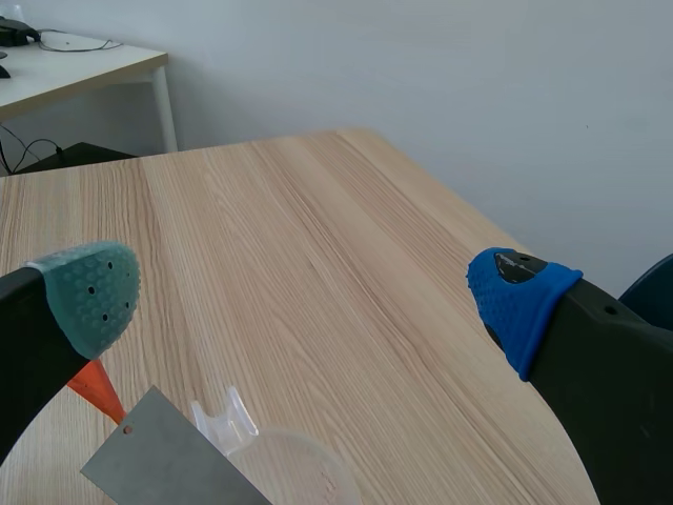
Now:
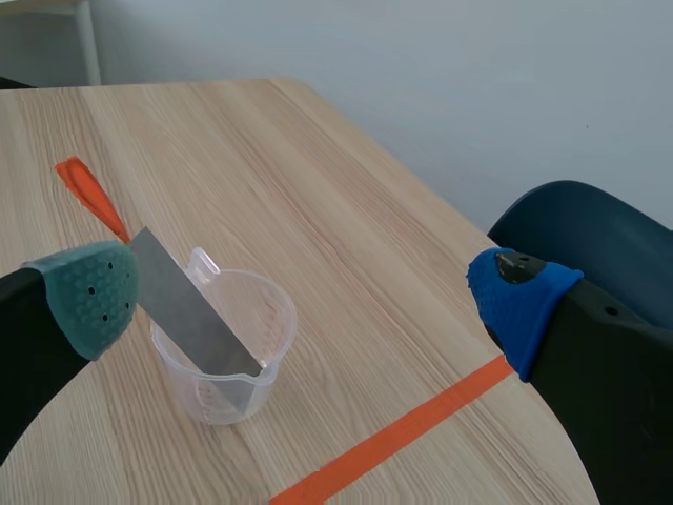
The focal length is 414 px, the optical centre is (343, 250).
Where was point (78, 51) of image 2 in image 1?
[155, 115]
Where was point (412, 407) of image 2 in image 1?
out of view
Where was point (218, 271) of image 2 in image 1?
[256, 432]
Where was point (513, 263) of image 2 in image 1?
on the gripper
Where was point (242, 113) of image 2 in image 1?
[306, 172]
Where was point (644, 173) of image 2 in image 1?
out of view
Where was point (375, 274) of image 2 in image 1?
[472, 386]
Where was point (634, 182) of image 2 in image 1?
out of view
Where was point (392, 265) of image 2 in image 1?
[494, 372]
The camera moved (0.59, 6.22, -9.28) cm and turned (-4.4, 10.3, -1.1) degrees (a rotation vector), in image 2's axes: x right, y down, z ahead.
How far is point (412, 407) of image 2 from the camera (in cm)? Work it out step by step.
Same point in image 1: out of view, so can't triangulate
Estimated depth ≈ 34.8 cm
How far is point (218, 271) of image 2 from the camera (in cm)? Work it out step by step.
Same point in image 1: (256, 432)
Lens distortion: small
Without the rotation = (256, 432) rotated by (4.4, -10.3, 1.1) degrees = (175, 402)
Disparity in y = 402 - 271 = 131 px
Pixels from centre = 402 - 250 = 152 px
Depth = (focal length · move down - pixels from centre · move ahead) / disparity = (414 · 6.22 - 152 · (-9.28)) / 131 = (2575.08 - (-1410.56)) / 131 = 3985.64 / 131 = 30.4 cm
